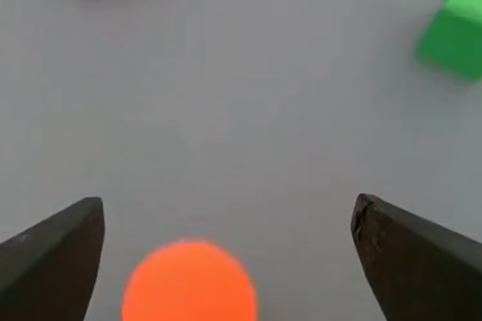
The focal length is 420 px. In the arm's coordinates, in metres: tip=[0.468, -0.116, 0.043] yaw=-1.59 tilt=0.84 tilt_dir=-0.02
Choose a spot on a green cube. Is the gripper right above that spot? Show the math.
Green cube: at (478, 18)
Where the gripper would land: (219, 261)
Offset right in the image ~ 0.099 m
Offset up in the image ~ 0.082 m
Image right, in the arm's axes = (cos(yaw), sin(yaw)) = (cos(-1.59), sin(-1.59)) = (-0.019, -1.000)
Image up, in the arm's axes = (-sin(yaw), cos(yaw)) = (1.000, -0.019)
Move = offset right * image right + offset up * image up = 0.099 * (-0.019, -1.000) + 0.082 * (1.000, -0.019) = (0.080, -0.101) m
Target = tip + move = (0.468, -0.116) + (0.080, -0.101) = (0.548, -0.217) m
Length of the move = sqrt(0.080**2 + (-0.101)**2) = 0.129 m
Lined up (within 0.02 m)? 0.129 >= 0.02, so no
